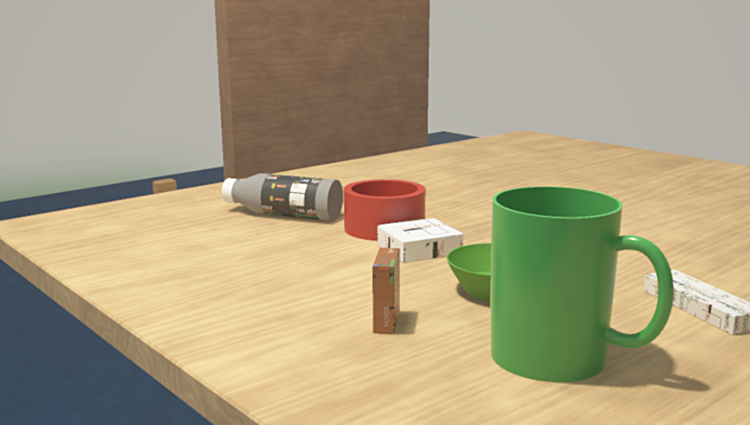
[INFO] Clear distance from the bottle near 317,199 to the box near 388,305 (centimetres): 26.5 cm
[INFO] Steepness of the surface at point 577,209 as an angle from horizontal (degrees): 90°
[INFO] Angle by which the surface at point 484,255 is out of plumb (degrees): 30°
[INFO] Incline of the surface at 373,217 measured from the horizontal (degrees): 90°
